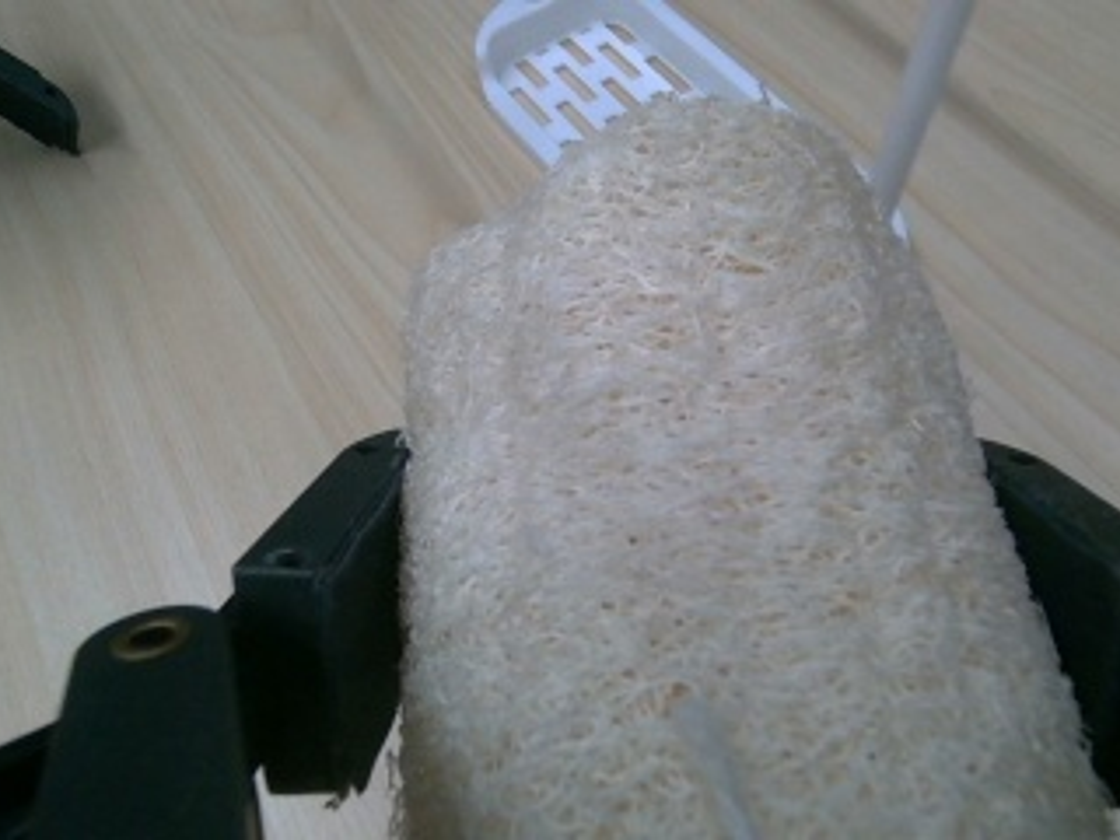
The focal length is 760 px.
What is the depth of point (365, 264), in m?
0.232
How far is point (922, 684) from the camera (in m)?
0.058
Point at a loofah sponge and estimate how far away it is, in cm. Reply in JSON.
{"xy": [708, 526], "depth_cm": 6.4}
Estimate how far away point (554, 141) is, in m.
0.247
